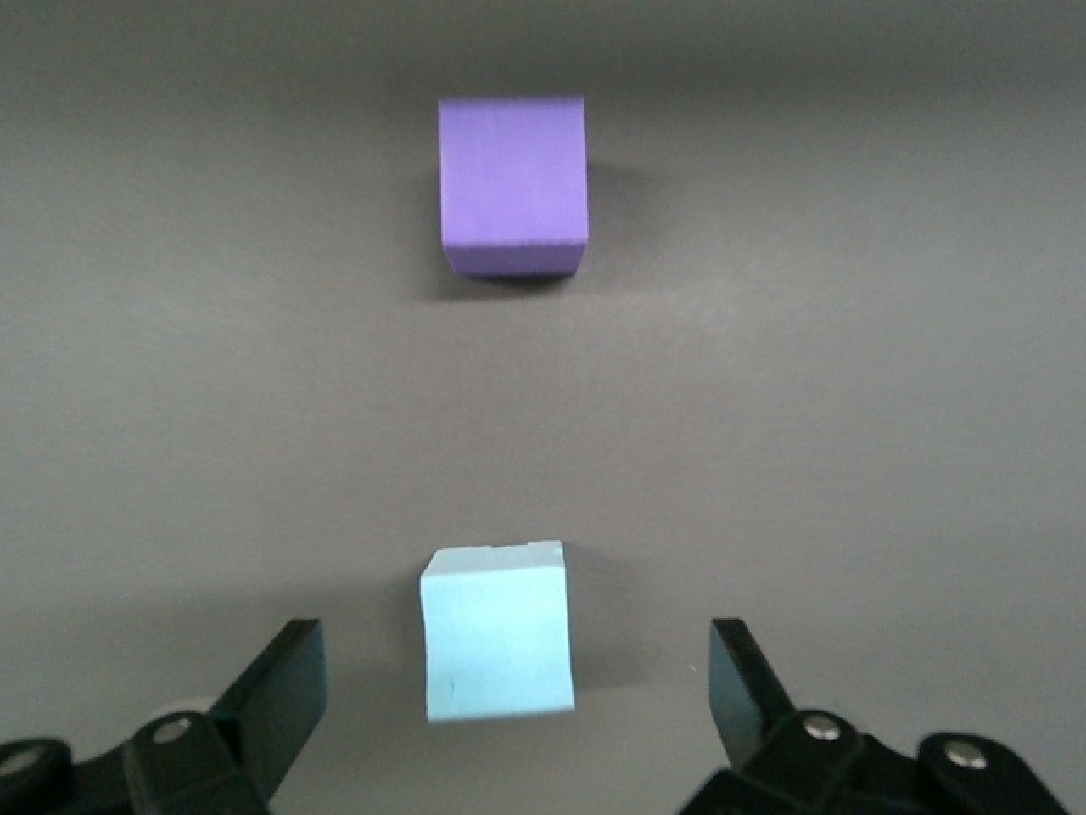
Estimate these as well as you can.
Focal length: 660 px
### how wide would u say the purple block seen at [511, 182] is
Best guess: 6.4 cm.

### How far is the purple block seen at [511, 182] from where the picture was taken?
I'd estimate 28.5 cm.

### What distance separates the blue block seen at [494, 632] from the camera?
It's about 27.4 cm away.

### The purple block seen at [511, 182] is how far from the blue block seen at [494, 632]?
Around 19.2 cm, point to point.

